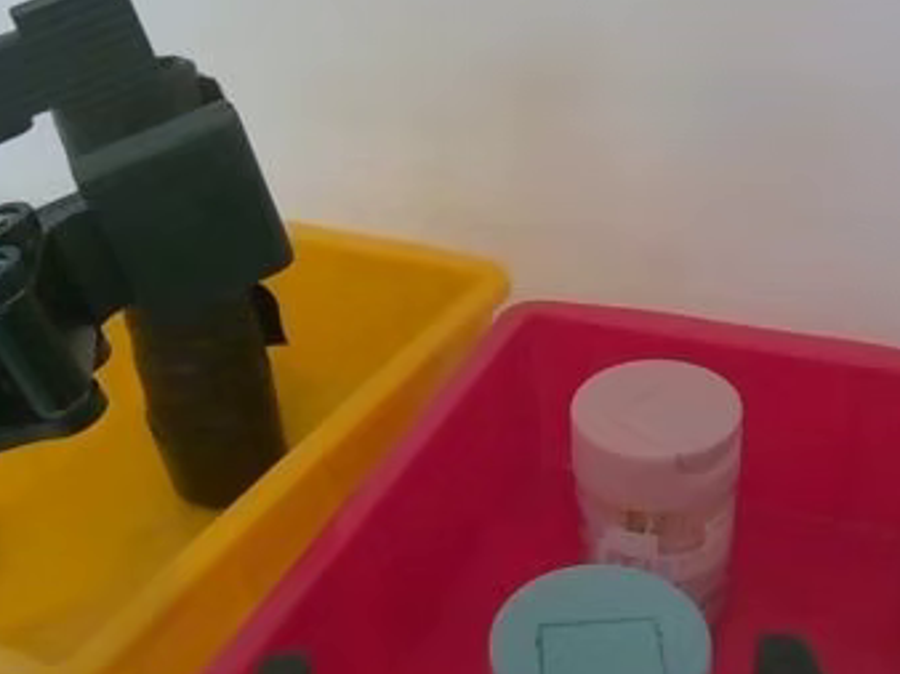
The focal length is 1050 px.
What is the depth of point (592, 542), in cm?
31.9
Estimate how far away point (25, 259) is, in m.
0.10
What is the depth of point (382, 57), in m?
0.46
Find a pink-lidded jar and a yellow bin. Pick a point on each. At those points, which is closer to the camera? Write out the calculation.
Pink-lidded jar: at (656, 424), depth ≈ 29.9 cm
Yellow bin: at (33, 598), depth ≈ 38.4 cm
Compare the depths: 29.9 < 38.4
Answer: pink-lidded jar
